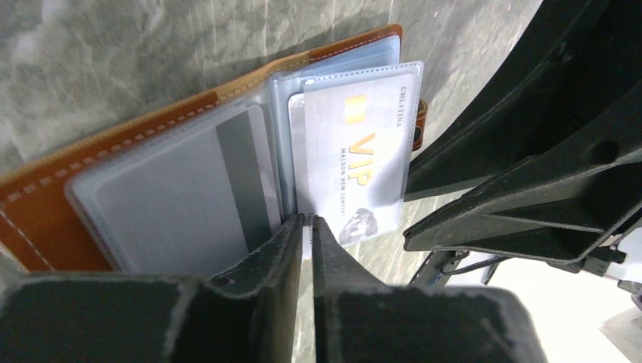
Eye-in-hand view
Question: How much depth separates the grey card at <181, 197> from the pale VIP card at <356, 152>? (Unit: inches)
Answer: 1.7 in

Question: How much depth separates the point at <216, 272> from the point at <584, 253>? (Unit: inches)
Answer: 1.2 in

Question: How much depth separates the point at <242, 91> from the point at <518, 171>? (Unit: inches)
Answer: 1.0 in

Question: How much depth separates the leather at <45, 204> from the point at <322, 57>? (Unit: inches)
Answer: 1.9 in

